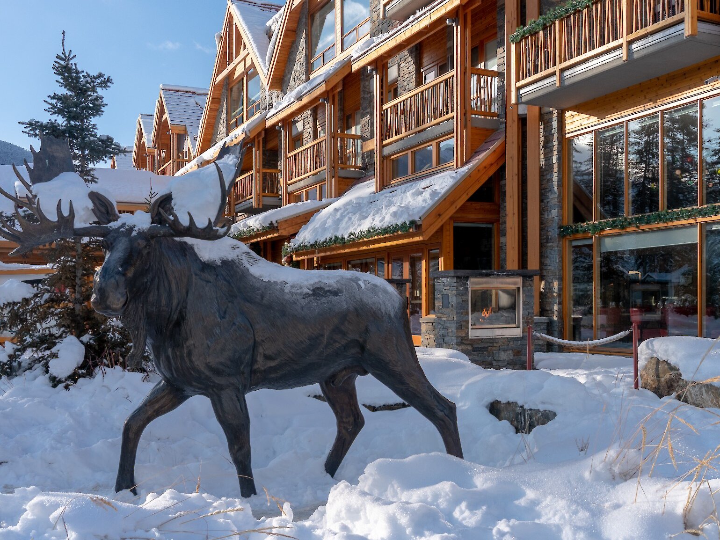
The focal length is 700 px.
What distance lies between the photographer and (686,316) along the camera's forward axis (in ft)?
34.8

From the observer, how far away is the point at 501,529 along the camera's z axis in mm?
2729

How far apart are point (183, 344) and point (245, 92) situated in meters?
24.3

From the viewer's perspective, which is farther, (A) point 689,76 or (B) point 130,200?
(B) point 130,200

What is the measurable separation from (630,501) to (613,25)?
9.33 m

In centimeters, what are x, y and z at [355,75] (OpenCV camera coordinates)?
(-10, -534, 1937)

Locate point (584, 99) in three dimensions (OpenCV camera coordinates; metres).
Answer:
(3.97, -3.01, 12.16)

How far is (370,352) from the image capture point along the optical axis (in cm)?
496

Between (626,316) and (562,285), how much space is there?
1367mm

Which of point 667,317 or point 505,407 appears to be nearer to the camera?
point 505,407

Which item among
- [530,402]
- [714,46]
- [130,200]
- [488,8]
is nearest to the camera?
[530,402]

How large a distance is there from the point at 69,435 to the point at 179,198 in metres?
2.24

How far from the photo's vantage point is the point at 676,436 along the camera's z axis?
163 inches

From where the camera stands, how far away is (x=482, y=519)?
284cm

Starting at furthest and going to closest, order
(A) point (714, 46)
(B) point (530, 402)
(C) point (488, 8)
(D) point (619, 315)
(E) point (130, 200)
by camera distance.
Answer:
(E) point (130, 200) > (C) point (488, 8) > (D) point (619, 315) > (A) point (714, 46) > (B) point (530, 402)

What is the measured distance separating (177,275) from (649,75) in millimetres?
9105

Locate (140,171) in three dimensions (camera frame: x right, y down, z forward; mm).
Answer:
(-5793, -2615, 19243)

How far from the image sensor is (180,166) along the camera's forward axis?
34400mm

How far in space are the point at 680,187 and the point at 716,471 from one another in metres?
8.33

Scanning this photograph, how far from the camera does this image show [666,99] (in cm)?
1099

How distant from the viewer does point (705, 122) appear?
10.4m

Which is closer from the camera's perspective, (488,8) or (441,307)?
(441,307)

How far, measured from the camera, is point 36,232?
16.5 feet
